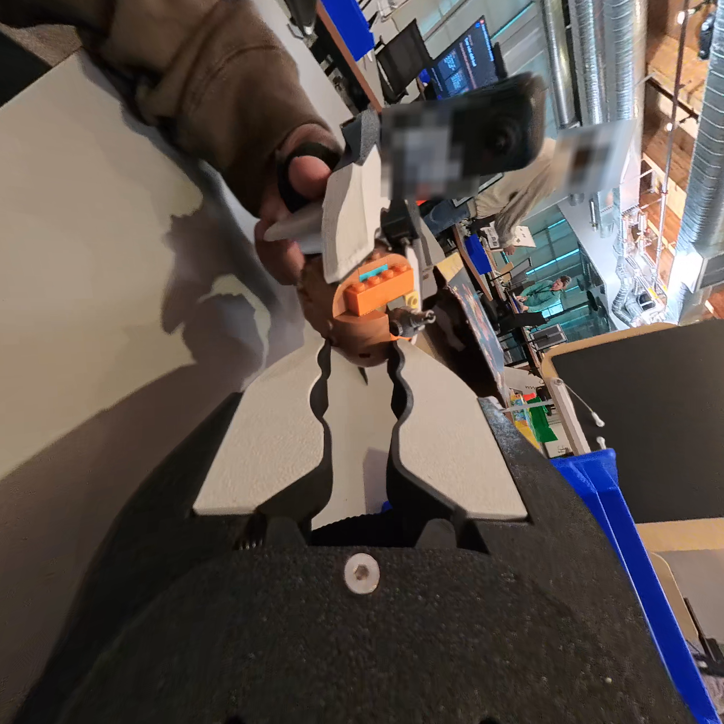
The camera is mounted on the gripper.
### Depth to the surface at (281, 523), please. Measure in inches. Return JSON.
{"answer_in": 2.4}

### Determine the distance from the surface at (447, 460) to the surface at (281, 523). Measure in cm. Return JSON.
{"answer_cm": 4.0}

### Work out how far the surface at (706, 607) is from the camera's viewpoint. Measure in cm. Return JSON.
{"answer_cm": 370.0}

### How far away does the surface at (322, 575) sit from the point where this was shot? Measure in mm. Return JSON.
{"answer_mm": 49}

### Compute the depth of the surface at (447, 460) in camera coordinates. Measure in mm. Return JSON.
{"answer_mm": 74}

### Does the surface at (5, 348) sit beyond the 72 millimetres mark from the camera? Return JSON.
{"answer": true}

